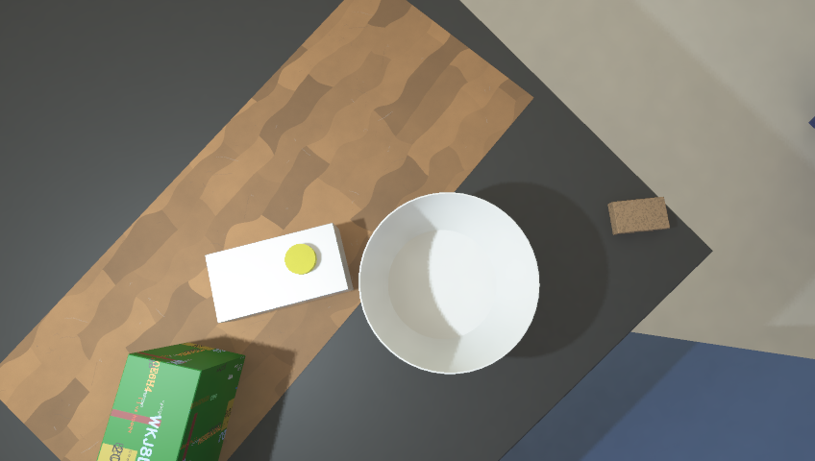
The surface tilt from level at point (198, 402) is 90°.
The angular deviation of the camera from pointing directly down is 9°.
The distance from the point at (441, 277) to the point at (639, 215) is 9.8 inches.
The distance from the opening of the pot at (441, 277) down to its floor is 3.6 inches.
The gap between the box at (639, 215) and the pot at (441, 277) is 5.6 inches.
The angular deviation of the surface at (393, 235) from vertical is 17°.
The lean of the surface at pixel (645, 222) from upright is 90°.
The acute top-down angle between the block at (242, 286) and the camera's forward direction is 77°.
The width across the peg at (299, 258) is 1.3 inches.
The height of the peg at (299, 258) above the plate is 0.4 inches.
